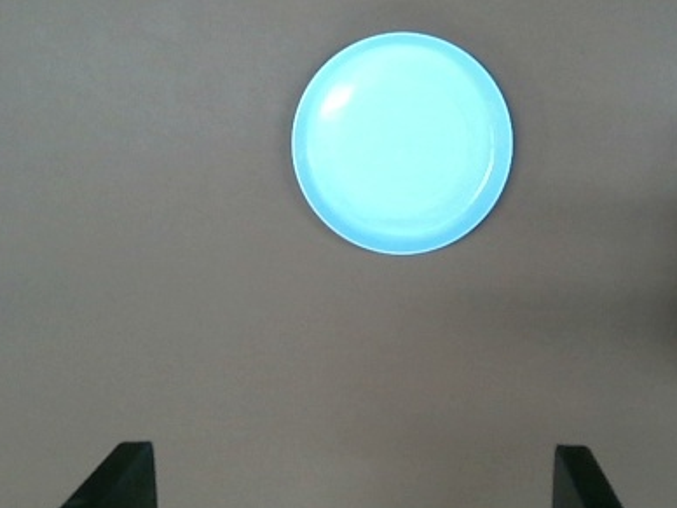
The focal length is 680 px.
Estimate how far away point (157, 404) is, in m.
0.622
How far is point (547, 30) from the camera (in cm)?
57.4
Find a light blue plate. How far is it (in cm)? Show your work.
Location: (403, 142)
Edges: (292, 144), (512, 144)
Apparent size = 512 − 292 = 220 px
Actual size ≈ 18.7 cm
Depth = focal length × actual size / apparent size = 680 × 18.7 / 220 = 57.8 cm
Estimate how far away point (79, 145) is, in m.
0.590
